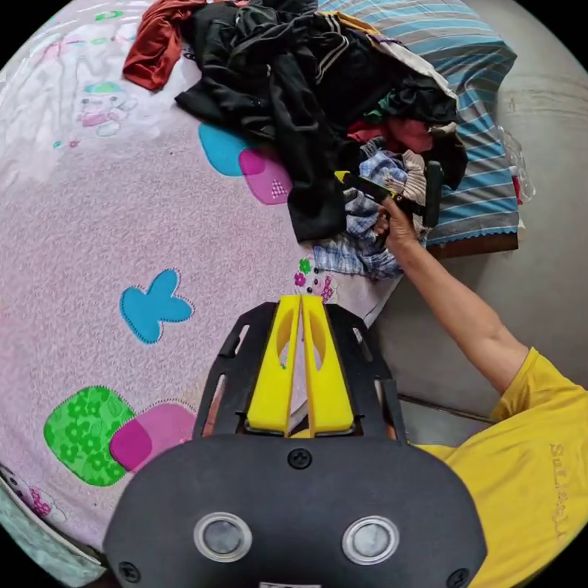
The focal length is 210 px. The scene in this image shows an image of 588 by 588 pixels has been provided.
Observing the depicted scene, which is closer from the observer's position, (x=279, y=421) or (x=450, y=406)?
(x=279, y=421)

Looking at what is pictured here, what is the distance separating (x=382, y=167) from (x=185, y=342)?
63.5 centimetres

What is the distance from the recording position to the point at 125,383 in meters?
0.197

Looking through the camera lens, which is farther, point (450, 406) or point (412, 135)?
point (450, 406)

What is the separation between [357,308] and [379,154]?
45.5 centimetres

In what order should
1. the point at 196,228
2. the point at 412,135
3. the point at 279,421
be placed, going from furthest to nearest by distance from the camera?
the point at 412,135
the point at 196,228
the point at 279,421

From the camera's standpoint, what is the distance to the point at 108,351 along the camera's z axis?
19.0cm

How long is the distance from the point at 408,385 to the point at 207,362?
2.959 metres

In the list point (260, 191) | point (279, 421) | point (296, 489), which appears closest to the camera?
point (296, 489)

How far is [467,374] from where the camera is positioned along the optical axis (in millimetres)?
1773

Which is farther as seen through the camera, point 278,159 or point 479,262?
point 479,262

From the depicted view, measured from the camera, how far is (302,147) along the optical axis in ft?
1.199

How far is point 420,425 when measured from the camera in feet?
7.498

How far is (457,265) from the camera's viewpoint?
148.7 centimetres

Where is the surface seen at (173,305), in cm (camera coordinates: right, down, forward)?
(-16.5, 1.4, 25.8)

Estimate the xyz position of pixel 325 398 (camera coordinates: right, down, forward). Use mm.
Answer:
(11, 37, 68)

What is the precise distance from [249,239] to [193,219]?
0.340ft

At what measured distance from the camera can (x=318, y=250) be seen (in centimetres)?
47.8

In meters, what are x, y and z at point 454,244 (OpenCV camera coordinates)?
(0.910, -0.289, 0.964)

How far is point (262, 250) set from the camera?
1.219 feet

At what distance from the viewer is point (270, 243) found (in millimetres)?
385

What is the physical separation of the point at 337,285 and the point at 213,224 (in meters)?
0.331

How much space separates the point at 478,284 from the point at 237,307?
2028 millimetres
